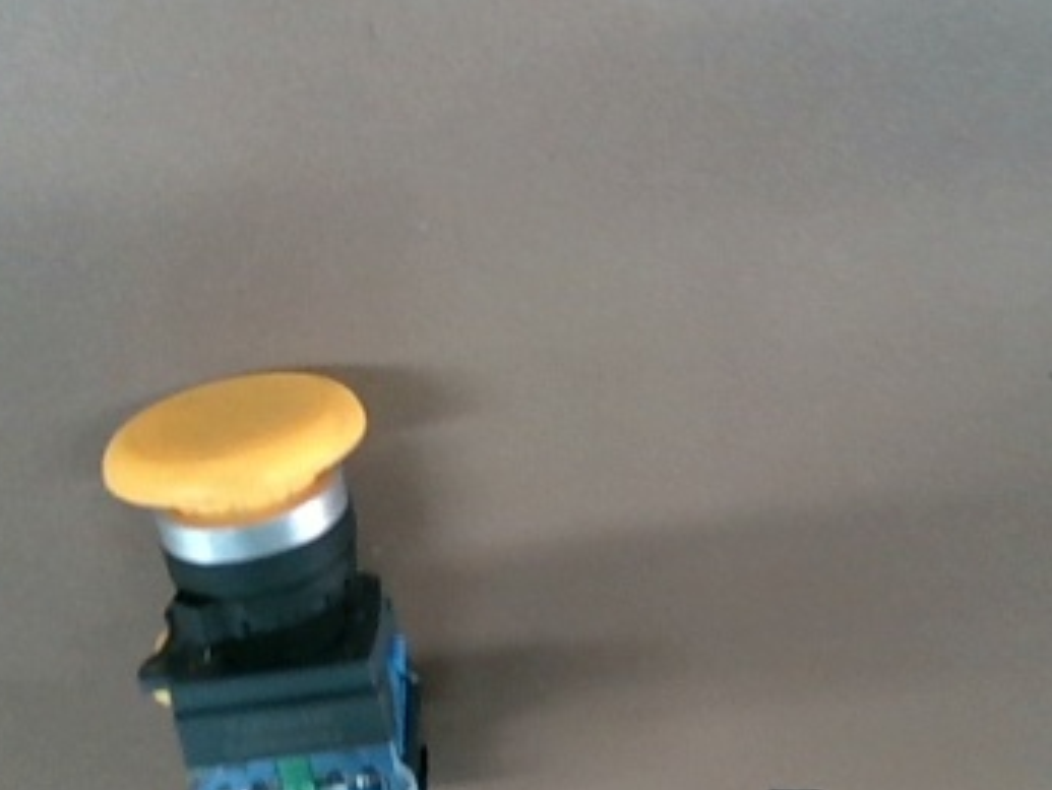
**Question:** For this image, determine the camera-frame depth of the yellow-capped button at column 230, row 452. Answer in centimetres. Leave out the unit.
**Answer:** 16.8

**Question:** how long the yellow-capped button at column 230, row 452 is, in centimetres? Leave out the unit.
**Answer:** 3.8

